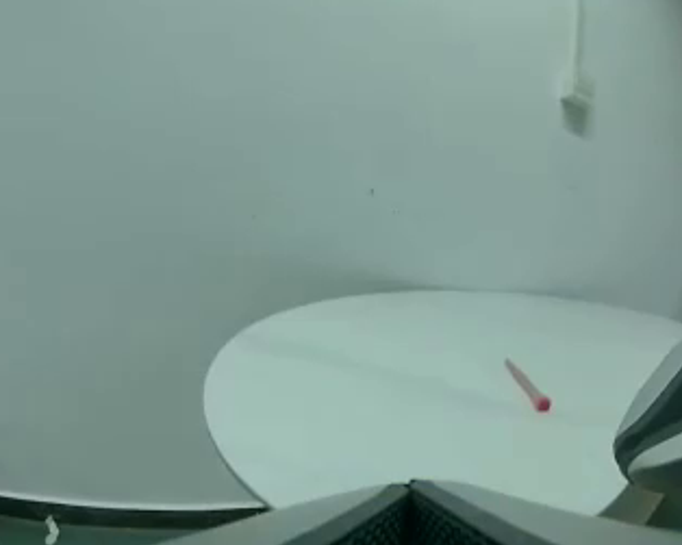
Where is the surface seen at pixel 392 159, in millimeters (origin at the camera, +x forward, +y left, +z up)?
(709, -106, 251)

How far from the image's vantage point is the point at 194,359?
2.399 ft

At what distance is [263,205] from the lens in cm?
69.3

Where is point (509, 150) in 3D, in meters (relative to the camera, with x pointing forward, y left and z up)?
(0.734, -0.404, 0.316)

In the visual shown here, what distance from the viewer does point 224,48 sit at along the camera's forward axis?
0.617 meters

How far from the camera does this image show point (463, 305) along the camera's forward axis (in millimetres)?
665

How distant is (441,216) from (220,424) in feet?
2.124

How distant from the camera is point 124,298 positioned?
68.4 cm

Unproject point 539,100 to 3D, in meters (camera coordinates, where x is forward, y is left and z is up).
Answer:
(0.716, -0.488, 0.465)

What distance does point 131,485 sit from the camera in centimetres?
76.7

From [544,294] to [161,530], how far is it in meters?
1.360

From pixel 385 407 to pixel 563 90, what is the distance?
0.922m

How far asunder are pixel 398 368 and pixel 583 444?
0.733 ft

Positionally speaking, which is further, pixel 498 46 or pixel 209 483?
pixel 209 483

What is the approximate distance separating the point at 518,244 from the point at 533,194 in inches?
5.51

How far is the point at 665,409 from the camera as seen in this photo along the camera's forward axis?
103 mm

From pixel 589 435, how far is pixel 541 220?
690mm

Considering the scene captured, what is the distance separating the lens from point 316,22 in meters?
0.629

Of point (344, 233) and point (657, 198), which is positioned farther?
point (657, 198)

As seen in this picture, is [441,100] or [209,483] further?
[209,483]

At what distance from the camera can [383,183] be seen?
0.716m
